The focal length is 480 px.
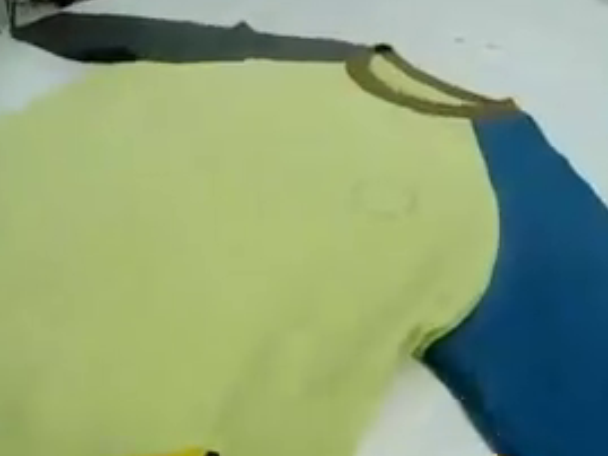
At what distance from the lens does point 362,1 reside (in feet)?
1.745

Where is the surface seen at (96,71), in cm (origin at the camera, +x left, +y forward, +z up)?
(18.0, 36.8, 13.4)

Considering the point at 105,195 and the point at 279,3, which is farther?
the point at 279,3

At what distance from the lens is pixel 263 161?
0.846 ft

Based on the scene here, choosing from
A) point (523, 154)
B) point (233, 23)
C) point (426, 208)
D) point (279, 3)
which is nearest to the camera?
point (426, 208)

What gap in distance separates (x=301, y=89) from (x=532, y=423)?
0.260 meters

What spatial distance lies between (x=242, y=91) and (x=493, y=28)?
328 mm

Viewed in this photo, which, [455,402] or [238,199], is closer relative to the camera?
[455,402]

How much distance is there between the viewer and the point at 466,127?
0.946 feet

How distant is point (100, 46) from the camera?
423 millimetres

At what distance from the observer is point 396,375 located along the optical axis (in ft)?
0.530

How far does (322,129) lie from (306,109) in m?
0.028

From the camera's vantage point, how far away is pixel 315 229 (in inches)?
8.53

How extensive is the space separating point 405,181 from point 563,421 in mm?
142

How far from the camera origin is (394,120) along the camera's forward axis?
11.51 inches

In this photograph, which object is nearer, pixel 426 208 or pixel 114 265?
pixel 114 265

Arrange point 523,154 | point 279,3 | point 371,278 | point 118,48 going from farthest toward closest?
point 279,3, point 118,48, point 523,154, point 371,278

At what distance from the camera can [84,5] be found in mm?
572

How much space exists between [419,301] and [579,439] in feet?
0.270

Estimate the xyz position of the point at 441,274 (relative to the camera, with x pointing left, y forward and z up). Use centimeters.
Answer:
(-5.7, 19.2, -1.9)

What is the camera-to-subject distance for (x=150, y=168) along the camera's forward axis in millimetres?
257

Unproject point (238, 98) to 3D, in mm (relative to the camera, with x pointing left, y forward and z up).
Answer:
(45, 315, 88)

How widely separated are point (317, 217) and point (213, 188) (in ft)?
0.192
